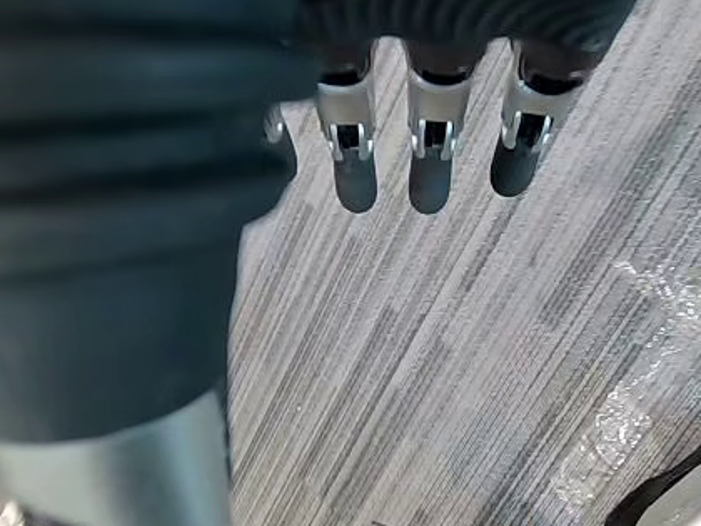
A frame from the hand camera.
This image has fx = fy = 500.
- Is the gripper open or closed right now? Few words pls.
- Open, fingers extended
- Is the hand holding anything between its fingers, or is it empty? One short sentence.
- The hand looks empty.
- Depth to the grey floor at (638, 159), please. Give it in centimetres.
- 57.1 cm.
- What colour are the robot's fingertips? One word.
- Black
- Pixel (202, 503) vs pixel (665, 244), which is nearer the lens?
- Pixel (202, 503).
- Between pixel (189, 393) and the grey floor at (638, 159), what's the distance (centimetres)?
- 63.3 cm.
